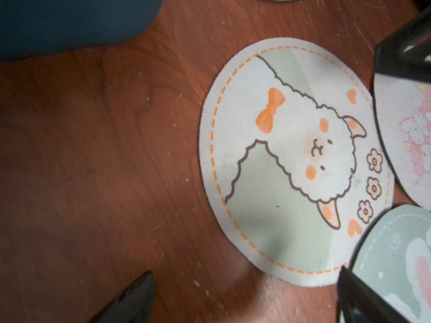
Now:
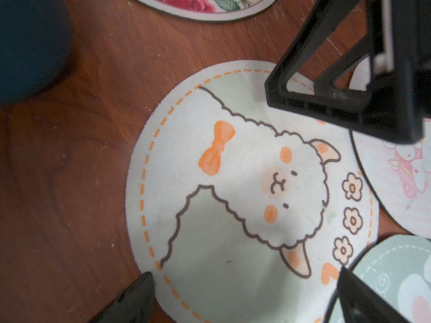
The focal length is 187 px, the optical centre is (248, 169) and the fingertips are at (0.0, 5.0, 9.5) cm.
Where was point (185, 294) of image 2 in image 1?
[243, 227]
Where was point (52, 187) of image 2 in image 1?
[138, 124]
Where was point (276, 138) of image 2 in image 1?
[316, 109]
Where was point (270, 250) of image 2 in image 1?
[309, 202]
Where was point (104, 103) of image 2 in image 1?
[178, 58]
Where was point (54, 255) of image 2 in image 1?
[143, 181]
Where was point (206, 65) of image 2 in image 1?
[261, 37]
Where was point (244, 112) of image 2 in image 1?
[292, 83]
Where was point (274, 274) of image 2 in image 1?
[312, 222]
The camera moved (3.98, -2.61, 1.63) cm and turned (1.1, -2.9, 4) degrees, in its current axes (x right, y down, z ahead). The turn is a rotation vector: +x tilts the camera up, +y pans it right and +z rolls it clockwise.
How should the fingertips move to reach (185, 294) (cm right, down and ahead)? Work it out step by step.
Match in image 1: (243, 227)
Lens distortion: small
With the camera's turn undone = (243, 227) rotated by (-1.1, 2.9, -4) degrees = (257, 231)
Disparity in x = 257 − 185 = 72 px
Pixels from centre = 257 − 248 = 9 px
Depth = (focal length × move right − pixels from centre × move ahead) / disparity = (187 × 3.98 − 9 × 1.63) / 72 = (744.26 − 14.67) / 72 = 729.59 / 72 = 10.1 cm
Right of the camera ≈ -3.4 cm
Down from the camera ≈ 6.3 cm
Offset = (right, down, depth) − fingertips = (-3.4, 6.3, 10.1) − (0.0, 5.0, 9.5) = (-3.4, 1.3, 0.6) cm
Between the fingers? maybe
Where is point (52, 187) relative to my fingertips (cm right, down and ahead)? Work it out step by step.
Match in image 1: (138, 124)
Lens distortion: small
With the camera's turn undone = (138, 124) rotated by (-1.1, 2.9, -4) degrees = (148, 136)
Disparity in x = 148 − 52 = 96 px
Pixels from centre = 148 − 248 = -100 px
Depth = (focal length × move right − pixels from centre × move ahead) / disparity = (187 × 3.98 − (-100) × 1.63) / 96 = (744.26 − (-163)) / 96 = 907.26 / 96 = 9.5 cm
Right of the camera = (x − centre x) × depth / focal length = (52 − 248) × 9.5 / 187 = -10.0 cm
Down from the camera = (y − centre y) × depth / focal length = (187 − 169) × 9.5 / 187 = 0.9 cm
Offset = (right, down, depth) − fingertips = (-10.0, 0.9, 9.5) − (0.0, 5.0, 9.5) = (-10.0, -4.1, 0.0) cm
Between the fingers? no
